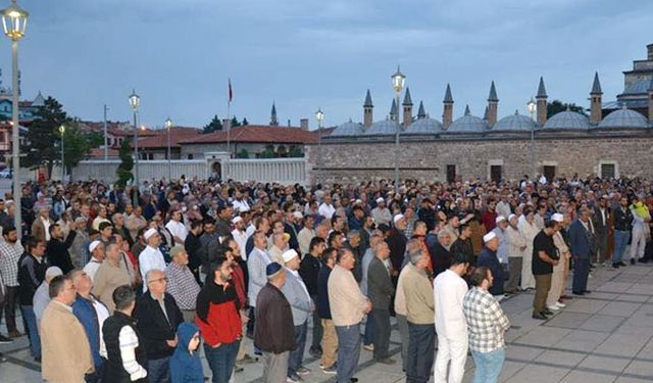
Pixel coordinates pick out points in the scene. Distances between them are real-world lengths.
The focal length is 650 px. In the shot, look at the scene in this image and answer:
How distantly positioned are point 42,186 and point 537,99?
31317mm

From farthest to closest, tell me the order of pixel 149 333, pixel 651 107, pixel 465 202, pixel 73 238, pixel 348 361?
pixel 651 107 > pixel 465 202 > pixel 73 238 > pixel 348 361 > pixel 149 333

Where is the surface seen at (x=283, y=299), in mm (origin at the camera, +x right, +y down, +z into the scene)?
(-468, 1168, 6980)

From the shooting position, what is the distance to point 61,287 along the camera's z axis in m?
6.12

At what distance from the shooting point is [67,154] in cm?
5362

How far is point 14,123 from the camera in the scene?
38.9 feet

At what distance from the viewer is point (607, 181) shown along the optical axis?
28.1m

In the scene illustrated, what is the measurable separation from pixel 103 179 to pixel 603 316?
1675 inches

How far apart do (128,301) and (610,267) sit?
1440 centimetres

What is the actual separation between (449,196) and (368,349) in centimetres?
1085

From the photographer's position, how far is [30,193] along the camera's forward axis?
21.5 metres

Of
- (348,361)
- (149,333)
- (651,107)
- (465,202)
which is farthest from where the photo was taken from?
(651,107)

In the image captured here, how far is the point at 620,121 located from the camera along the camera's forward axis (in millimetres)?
36594

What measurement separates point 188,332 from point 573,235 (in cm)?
981

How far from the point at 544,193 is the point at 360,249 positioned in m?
10.3

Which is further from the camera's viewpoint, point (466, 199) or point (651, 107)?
point (651, 107)

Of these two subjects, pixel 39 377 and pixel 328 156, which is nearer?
pixel 39 377

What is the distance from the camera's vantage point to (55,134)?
56.0 m

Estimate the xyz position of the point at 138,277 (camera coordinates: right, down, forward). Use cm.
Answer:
(-282, 128, 969)

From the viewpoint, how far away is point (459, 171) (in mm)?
40438

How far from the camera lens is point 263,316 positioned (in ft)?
22.9

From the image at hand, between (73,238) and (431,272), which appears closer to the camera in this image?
(431,272)

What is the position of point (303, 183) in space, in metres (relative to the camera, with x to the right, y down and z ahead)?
(-1.46, -0.52, 41.06)
